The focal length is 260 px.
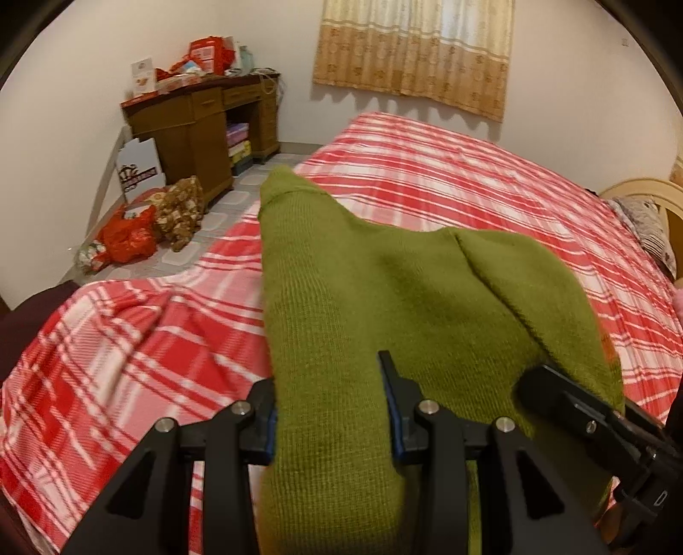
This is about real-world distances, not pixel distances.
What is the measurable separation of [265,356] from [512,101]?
2.40 m

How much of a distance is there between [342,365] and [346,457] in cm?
3.3

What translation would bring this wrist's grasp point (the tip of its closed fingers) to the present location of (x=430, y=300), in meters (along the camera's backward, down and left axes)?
(-0.005, -0.029, -0.054)

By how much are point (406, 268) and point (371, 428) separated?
0.318ft

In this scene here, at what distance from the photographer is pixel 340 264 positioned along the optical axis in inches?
5.06

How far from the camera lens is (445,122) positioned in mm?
1633

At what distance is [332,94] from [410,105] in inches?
25.02

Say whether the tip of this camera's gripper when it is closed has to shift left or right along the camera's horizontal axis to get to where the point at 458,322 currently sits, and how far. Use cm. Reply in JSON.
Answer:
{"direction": "right", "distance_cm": 6.6}

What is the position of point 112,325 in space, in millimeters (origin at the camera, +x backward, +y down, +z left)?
(-168, 31, 194)

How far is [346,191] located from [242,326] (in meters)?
0.27

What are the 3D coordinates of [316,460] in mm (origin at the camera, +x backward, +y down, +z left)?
(-67, 51, 5)

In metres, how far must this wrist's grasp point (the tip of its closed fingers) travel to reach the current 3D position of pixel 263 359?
0.08

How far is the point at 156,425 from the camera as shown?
62mm

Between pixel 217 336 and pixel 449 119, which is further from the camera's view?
pixel 449 119

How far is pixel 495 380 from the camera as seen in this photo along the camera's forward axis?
0.338 feet

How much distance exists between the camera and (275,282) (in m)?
0.12

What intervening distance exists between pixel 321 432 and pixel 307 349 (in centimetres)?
3.0

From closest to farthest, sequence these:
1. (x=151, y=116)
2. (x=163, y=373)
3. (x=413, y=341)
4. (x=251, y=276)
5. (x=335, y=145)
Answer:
(x=413, y=341) → (x=163, y=373) → (x=251, y=276) → (x=335, y=145) → (x=151, y=116)

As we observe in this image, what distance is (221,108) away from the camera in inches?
45.45

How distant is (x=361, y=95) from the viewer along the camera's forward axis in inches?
64.95

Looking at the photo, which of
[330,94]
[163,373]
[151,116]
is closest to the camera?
[163,373]

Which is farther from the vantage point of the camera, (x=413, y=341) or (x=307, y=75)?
(x=307, y=75)

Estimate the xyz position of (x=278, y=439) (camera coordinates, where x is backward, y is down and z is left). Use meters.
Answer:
(-0.072, 0.047, 0.017)

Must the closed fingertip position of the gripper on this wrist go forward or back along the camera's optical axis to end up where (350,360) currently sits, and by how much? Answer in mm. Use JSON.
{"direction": "back", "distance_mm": 38}

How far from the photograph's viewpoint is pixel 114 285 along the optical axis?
23.1 cm

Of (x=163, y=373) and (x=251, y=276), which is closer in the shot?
(x=163, y=373)

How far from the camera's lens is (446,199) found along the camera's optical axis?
1.327 feet
